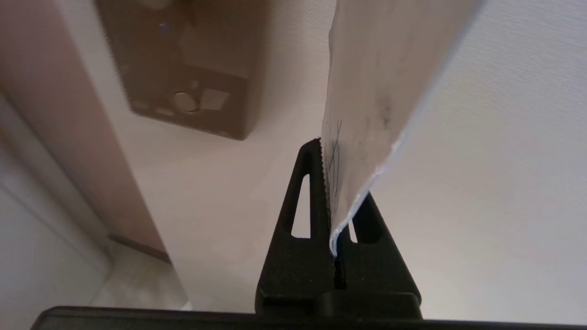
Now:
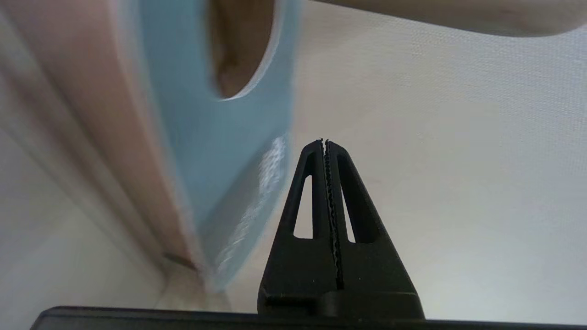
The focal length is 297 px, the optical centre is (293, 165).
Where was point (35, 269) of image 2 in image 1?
out of view
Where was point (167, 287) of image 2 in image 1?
[113, 272]
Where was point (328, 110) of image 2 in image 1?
[314, 75]
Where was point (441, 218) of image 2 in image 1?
[424, 207]
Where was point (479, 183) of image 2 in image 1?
[473, 170]
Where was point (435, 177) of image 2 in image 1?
[427, 162]
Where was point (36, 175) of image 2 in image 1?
out of view
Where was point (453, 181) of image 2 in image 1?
[446, 167]
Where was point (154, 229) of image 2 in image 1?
[98, 210]
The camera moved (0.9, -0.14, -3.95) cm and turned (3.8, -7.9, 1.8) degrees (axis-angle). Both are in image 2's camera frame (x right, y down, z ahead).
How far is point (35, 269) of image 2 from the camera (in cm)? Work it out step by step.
Match in image 1: out of view, so can't triangulate
Depth by eye ≈ 52.6 cm
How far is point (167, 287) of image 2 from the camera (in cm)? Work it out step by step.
Match in image 1: (113, 272)
Lens distortion: small
Without the rotation = (113, 272) rotated by (-3.8, 7.9, -1.8) degrees = (165, 291)
Shift in y = 291 - 287 = 4 px, too small to triangulate
Depth by eye ≈ 98.1 cm
